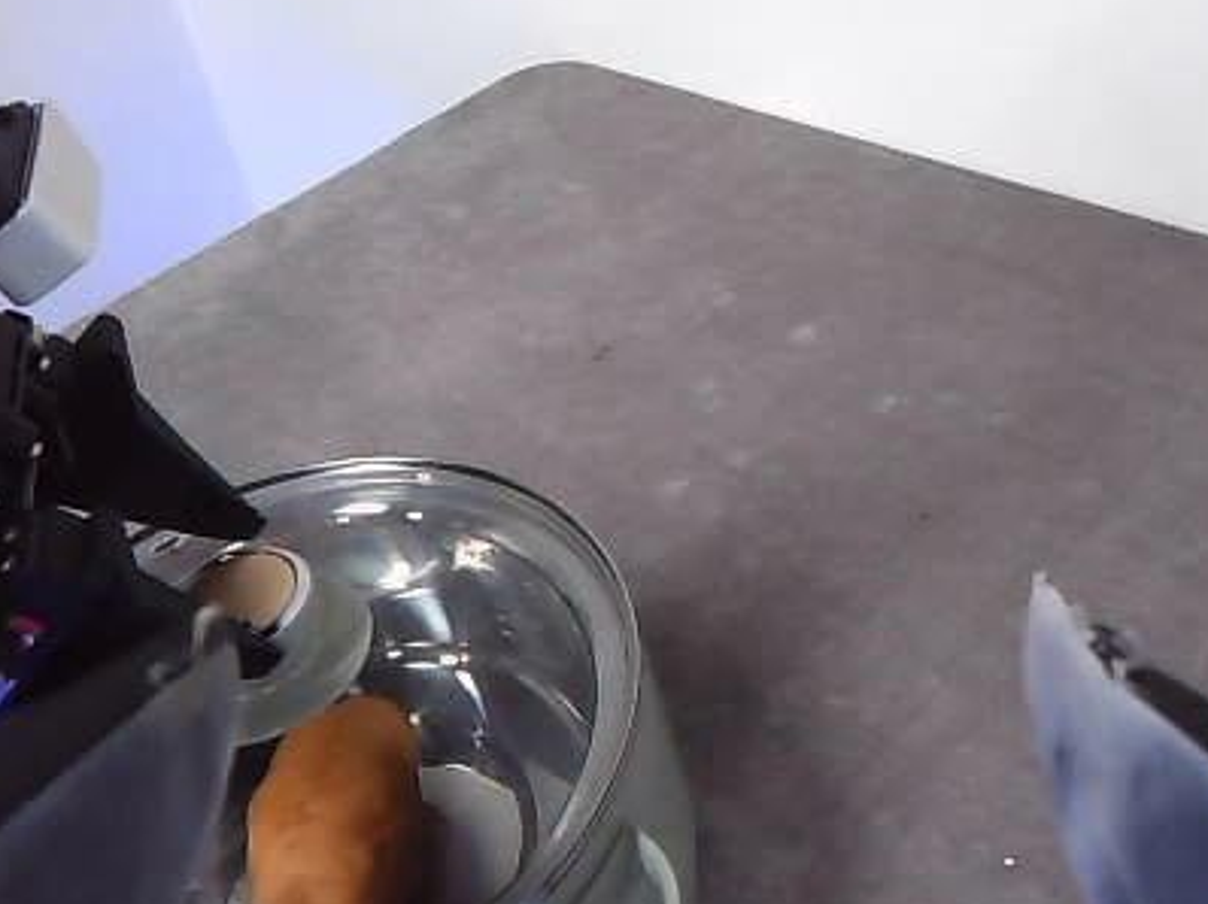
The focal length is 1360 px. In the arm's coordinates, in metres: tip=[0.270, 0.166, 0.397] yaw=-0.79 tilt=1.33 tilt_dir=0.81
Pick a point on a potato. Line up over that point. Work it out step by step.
Potato: at (335, 826)
Spot straight below the gripper: below the image
Gap right in the image ≈ -0.125 m
Gap up in the image ≈ 0.192 m
Image right, in the arm's axes = (cos(yaw), sin(yaw)) = (cos(-0.79), sin(-0.79)) = (0.704, -0.710)
Image up, in the arm's axes = (-sin(yaw), cos(yaw)) = (0.710, 0.704)
Move = gap right · image right + gap up · image up = -0.125 · (0.704, -0.710) + 0.192 · (0.710, 0.704) = (0.048, 0.224) m
Goal = tip + move = (0.270, 0.166) + (0.048, 0.224) = (0.318, 0.390) m
Distance to move = √(0.048² + 0.224²) = 0.229 m
Already lined up (within 0.02 m)? 0.229 ≥ 0.02, so no
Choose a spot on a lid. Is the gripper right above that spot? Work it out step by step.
Lid: at (465, 599)
Spot straight below the gripper: below the image
Gap right in the image ≈ -0.094 m
Gap up in the image ≈ 0.302 m
Image right, in the arm's axes = (cos(yaw), sin(yaw)) = (cos(-0.79), sin(-0.79)) = (0.704, -0.710)
Image up, in the arm's axes = (-sin(yaw), cos(yaw)) = (0.710, 0.704)
Move = gap right · image right + gap up · image up = -0.094 · (0.704, -0.710) + 0.302 · (0.710, 0.704) = (0.148, 0.279) m
Goal = tip + move = (0.270, 0.166) + (0.148, 0.279) = (0.418, 0.445) m
Distance to move = √(0.148² + 0.279²) = 0.316 m
Lined up (within 0.02 m)? 0.316 ≥ 0.02, so no
